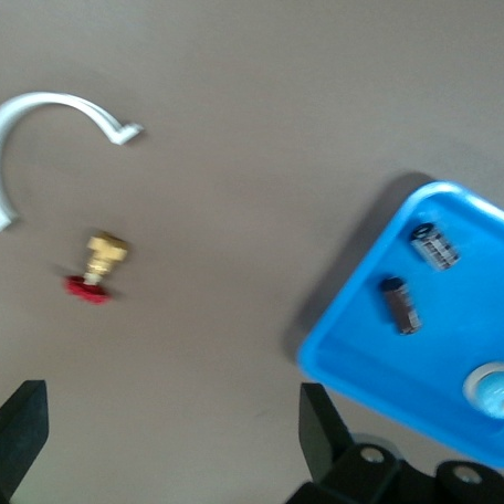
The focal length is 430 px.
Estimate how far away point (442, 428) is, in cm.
51.3
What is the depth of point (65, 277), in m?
0.502
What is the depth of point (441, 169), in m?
0.450
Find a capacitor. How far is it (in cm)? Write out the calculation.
Pixel: (429, 241)
Edge pixels: (416, 227), (450, 265)
Size in pixels = √((450 - 416)² + (265 - 227)²) = 51 px
Actual size ≈ 5.3 cm
Depth = focal length · actual size / size in pixels = 430 · 5.3 / 51 = 44.7 cm
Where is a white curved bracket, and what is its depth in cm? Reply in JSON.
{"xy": [3, 117], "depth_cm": 42.8}
